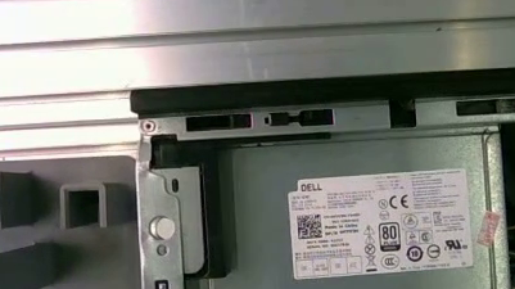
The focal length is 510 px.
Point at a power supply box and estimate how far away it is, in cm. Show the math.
Position in the image: (361, 233)
Edges: (178, 222), (502, 201)
Size in the image = √((502 - 178)² + (222 - 201)²) = 325 px
Actual size ≈ 13.7 cm
Depth = focal length · actual size / size in the image = 510 · 13.7 / 325 = 21.5 cm
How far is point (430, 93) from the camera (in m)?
0.21
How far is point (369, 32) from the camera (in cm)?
38.0
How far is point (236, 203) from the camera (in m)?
0.22
